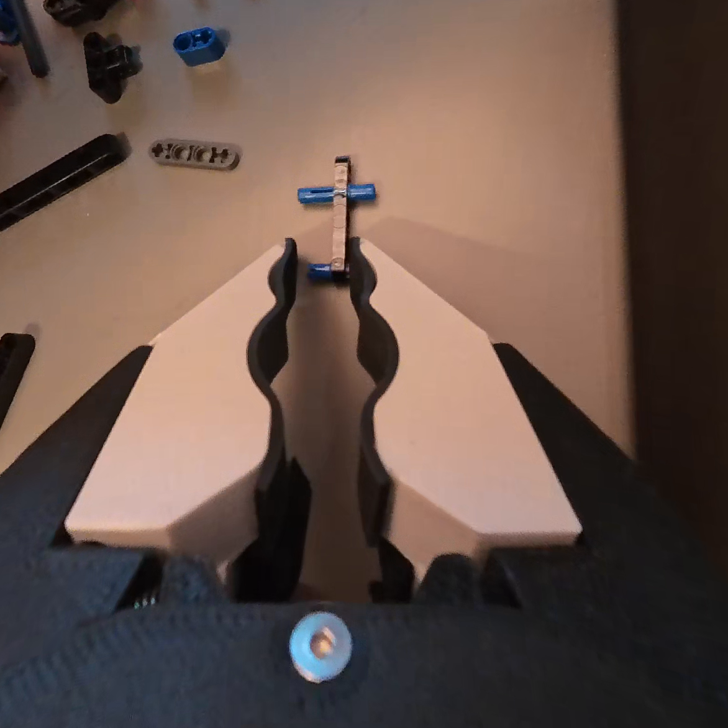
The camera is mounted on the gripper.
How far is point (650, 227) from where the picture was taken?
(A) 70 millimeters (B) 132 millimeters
B
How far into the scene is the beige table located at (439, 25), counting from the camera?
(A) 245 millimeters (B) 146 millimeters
B
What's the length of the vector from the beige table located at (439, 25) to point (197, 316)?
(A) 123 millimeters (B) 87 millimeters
A
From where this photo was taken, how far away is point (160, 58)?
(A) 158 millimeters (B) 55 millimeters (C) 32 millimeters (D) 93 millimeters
A
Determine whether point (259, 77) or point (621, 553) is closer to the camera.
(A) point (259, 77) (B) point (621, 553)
B
